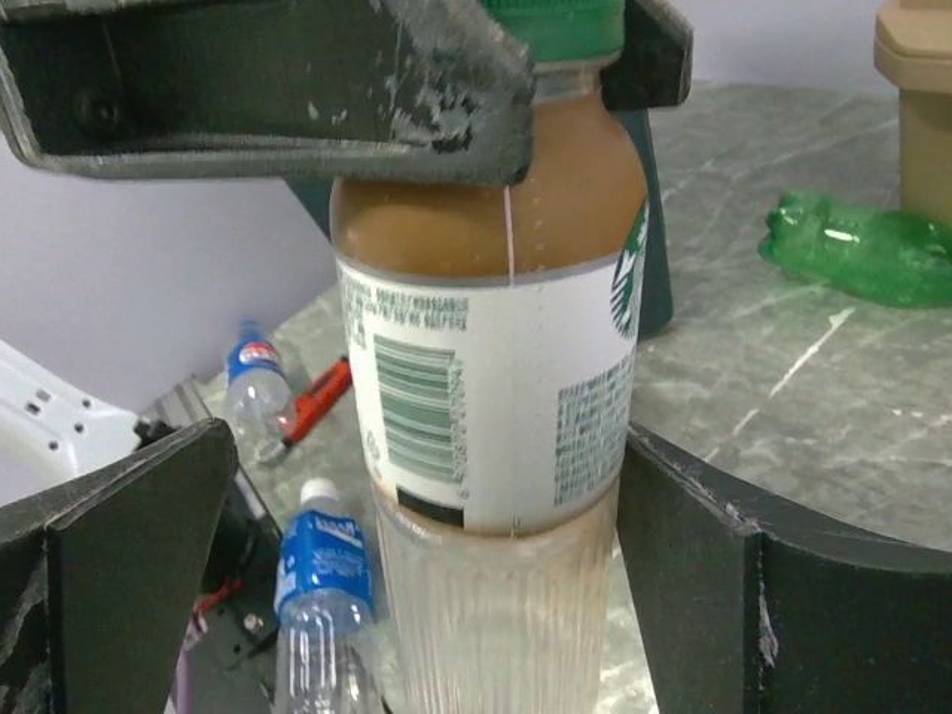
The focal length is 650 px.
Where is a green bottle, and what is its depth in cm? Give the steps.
Position in the image: (879, 253)
Edge pixels: (882, 304), (905, 213)
Span in pixels = sqrt((905 - 882)^2 + (304 - 213)^2) = 94 px
Actual span: about 6.4 cm
Depth = focal length * actual span / span in pixels = 650 * 6.4 / 94 = 44.3 cm
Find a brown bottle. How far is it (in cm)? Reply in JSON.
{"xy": [493, 357], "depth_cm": 9.3}
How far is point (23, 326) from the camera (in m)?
0.66
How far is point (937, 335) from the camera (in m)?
0.43
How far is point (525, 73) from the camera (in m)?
0.07
